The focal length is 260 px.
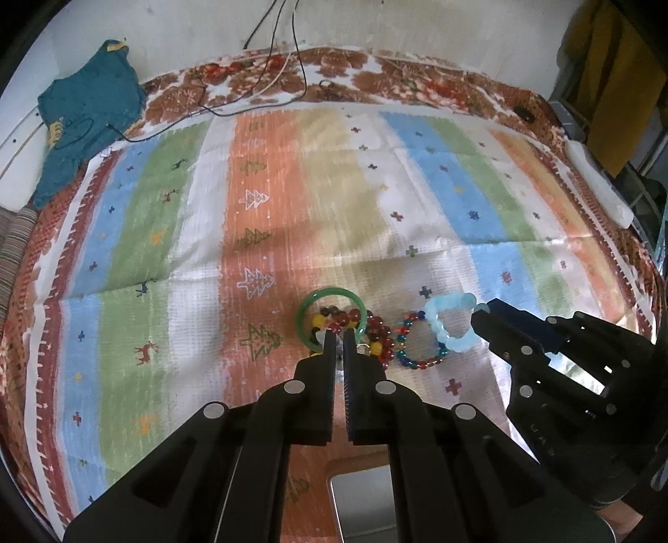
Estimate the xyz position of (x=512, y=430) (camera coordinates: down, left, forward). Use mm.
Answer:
(179, -201, 204)

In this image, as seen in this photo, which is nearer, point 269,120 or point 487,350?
point 487,350

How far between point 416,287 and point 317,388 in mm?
234

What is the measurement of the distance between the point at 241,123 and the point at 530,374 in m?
0.564

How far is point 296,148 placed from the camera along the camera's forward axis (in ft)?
1.295

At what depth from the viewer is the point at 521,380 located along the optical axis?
3.60 inches

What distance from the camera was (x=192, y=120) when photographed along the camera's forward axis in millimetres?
433

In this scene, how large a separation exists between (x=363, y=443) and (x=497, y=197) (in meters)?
0.488

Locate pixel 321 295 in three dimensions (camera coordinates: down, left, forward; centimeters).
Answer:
(2.2, 1.9, 27.8)

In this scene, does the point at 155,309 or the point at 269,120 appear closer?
the point at 155,309

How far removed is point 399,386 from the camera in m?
0.079

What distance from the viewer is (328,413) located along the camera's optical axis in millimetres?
71

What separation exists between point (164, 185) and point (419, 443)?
0.461 m

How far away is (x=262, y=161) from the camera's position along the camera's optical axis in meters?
0.373

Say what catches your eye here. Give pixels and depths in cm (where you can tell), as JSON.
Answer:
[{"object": "light blue bracelet", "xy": [450, 323]}, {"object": "teal garment", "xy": [88, 104]}, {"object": "silvery box", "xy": [363, 501]}, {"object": "green bangle", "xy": [332, 290]}, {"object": "striped cloth", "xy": [292, 188], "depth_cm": 35.1}]

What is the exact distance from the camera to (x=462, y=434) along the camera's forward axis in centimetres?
5.6

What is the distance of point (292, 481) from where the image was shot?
0.177 meters

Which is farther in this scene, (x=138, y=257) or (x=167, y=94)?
(x=167, y=94)
